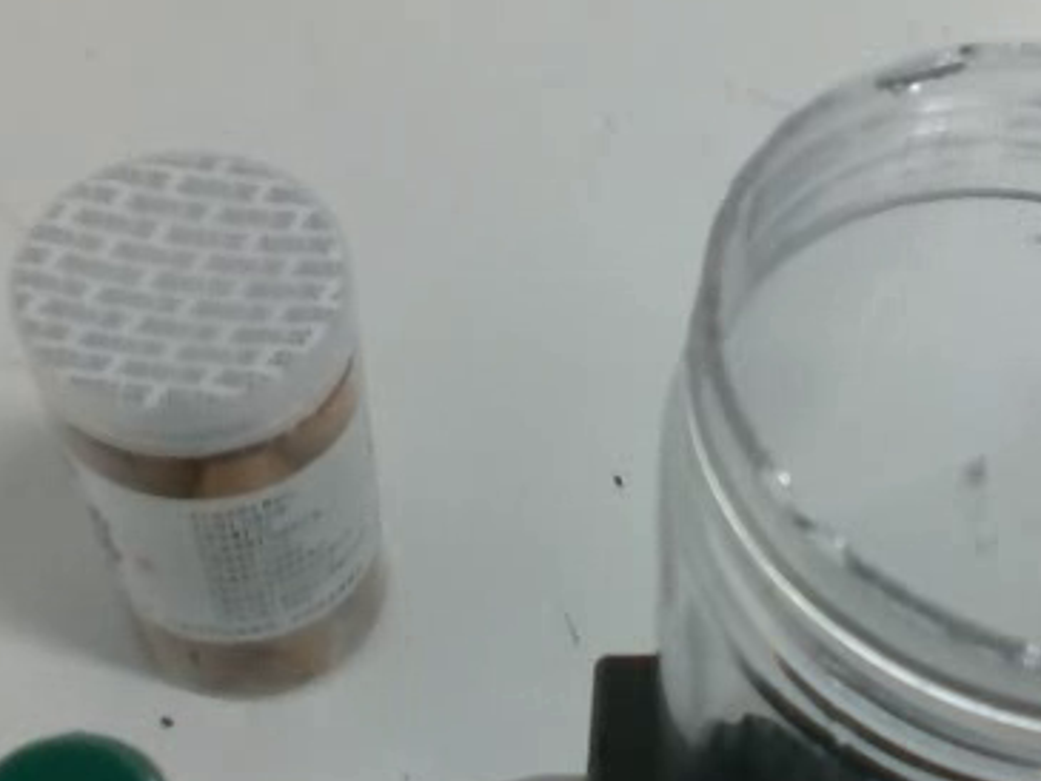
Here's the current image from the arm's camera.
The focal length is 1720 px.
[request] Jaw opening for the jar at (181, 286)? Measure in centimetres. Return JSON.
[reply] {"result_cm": 5.8}
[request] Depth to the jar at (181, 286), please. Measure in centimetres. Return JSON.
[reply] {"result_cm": 33.2}
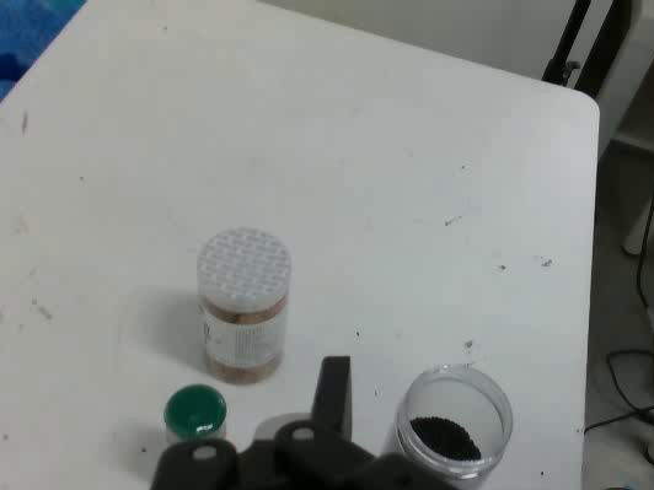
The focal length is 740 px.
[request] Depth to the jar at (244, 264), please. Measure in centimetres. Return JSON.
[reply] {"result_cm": 51.2}
